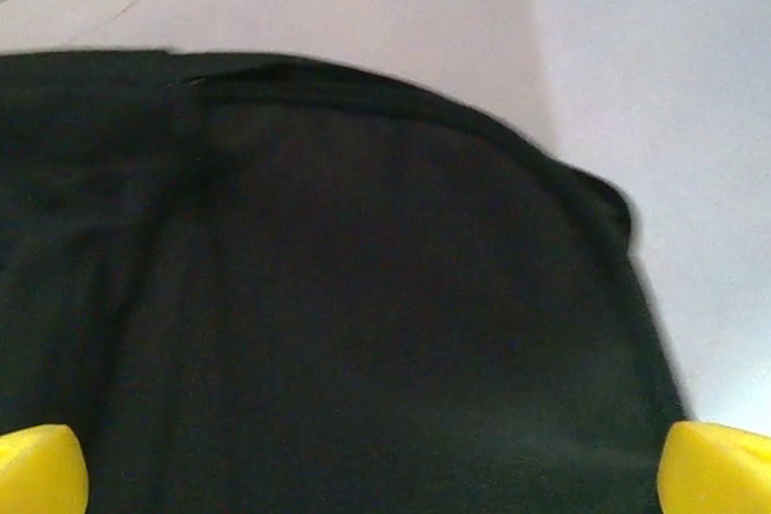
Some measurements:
How far away along the pointing direction is the black fabric located at x=360, y=368 from the gripper fingertips?
A. 0.106m
B. 0.215m
A. 0.106m

